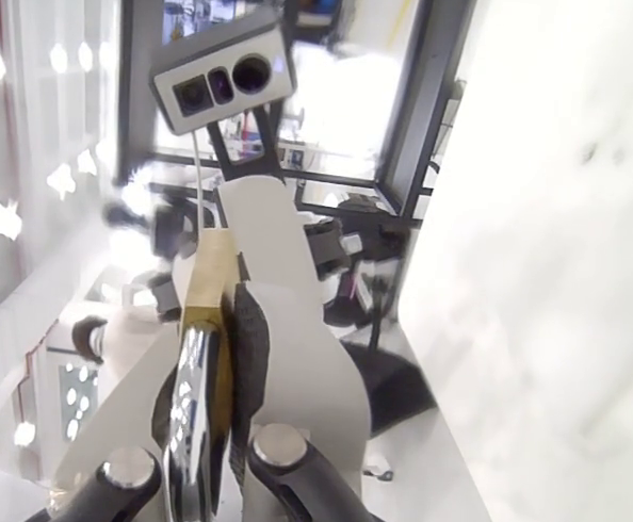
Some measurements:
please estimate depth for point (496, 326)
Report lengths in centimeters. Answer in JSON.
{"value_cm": 38}
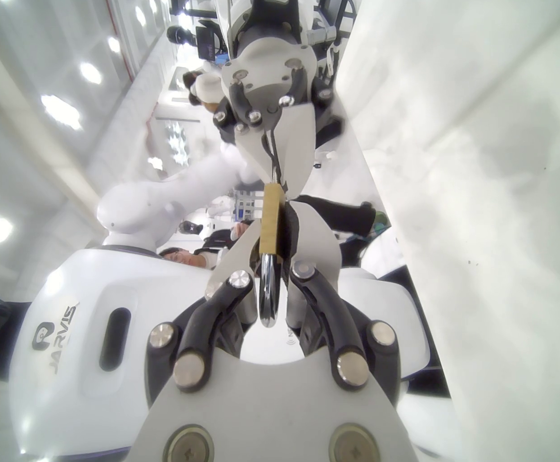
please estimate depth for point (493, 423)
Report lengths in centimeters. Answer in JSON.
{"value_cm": 16}
